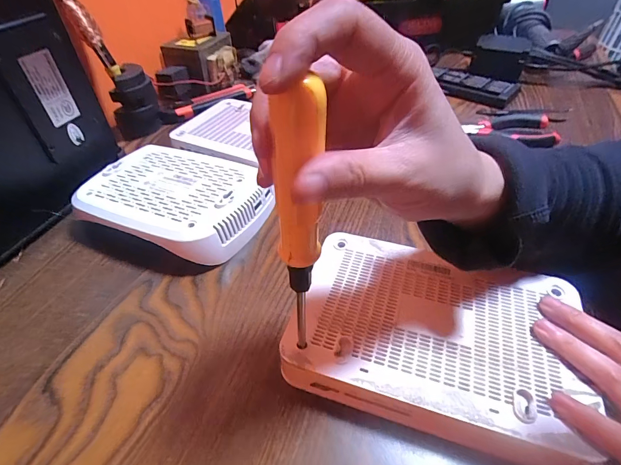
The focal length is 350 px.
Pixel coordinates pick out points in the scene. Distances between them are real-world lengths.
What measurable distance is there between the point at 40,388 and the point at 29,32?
0.909 ft

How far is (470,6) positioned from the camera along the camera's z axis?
23.01 inches

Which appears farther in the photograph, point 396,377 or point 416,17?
point 416,17

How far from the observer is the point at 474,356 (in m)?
0.213

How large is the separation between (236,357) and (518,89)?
0.535m

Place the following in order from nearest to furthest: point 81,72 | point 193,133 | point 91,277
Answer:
point 91,277 → point 81,72 → point 193,133

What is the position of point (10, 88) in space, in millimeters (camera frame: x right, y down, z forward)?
(-244, -117, 284)

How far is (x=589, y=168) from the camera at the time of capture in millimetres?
229

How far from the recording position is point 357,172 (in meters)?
0.129

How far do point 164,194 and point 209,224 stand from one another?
2.65 inches

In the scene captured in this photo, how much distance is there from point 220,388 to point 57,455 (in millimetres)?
98

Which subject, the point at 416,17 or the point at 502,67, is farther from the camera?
the point at 416,17

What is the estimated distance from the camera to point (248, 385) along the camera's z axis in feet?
0.755

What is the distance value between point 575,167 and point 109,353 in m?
0.337

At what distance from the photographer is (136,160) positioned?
37.2 cm

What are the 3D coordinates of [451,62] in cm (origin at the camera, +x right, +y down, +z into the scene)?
(24.5, -29.5, 62.5)

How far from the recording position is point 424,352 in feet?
0.705

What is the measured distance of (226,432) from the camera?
209 millimetres

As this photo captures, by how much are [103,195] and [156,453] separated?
22.7 cm

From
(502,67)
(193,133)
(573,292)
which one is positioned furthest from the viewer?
(502,67)

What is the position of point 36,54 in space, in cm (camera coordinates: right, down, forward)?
(-23.0, -14.9, 29.5)

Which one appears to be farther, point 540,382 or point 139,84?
point 139,84

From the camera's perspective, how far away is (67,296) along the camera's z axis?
0.282 m
